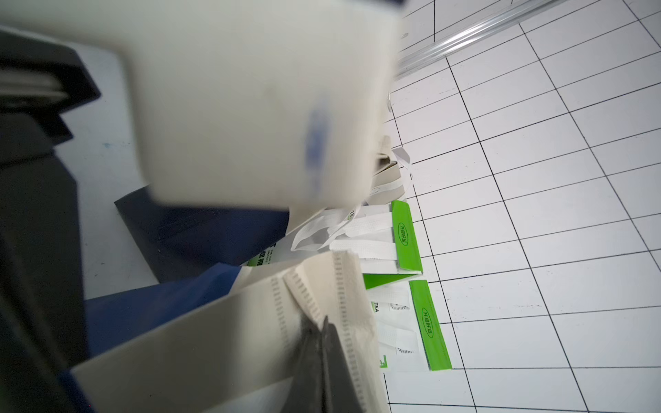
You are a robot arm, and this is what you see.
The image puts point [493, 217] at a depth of 19.3in.
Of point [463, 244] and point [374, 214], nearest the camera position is point [374, 214].
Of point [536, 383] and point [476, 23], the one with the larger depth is point [476, 23].
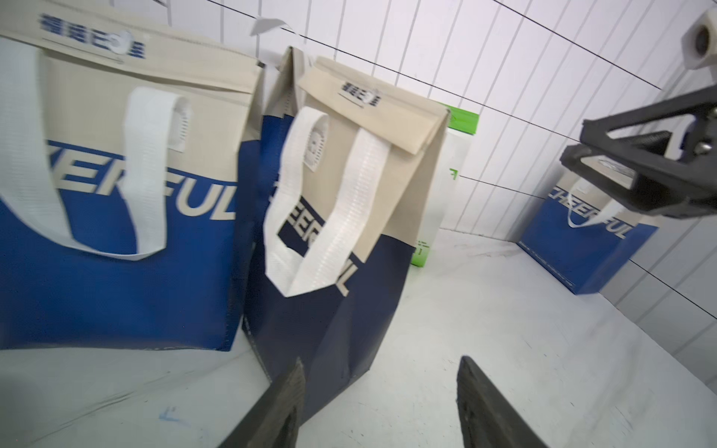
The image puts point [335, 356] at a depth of 7.8in.
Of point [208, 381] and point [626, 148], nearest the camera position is point [626, 148].
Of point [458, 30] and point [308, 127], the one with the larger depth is point [458, 30].
